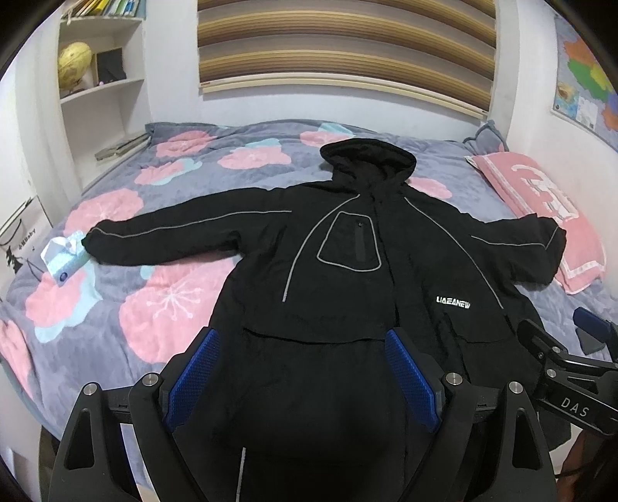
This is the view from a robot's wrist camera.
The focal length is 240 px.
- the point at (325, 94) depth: 0.84 meters.
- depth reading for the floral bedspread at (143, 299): 0.32 meters.
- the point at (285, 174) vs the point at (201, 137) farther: The point at (201, 137).
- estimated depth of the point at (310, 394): 0.22 meters.
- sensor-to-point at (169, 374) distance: 0.07 meters.
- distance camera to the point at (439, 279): 0.35 meters.
